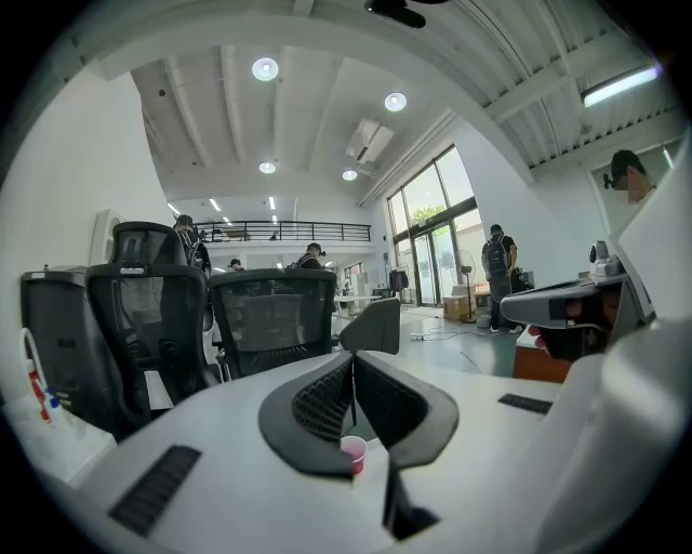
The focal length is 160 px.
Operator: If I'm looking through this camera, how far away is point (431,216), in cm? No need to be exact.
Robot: Approximately 451 cm.
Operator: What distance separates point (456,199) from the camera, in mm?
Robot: Around 3683 mm.
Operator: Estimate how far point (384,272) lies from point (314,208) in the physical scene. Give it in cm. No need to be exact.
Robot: ~370 cm
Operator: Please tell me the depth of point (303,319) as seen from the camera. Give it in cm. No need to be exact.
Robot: Somewhere near 64 cm.
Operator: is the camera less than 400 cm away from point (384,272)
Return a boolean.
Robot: false
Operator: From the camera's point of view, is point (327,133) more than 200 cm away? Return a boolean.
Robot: true
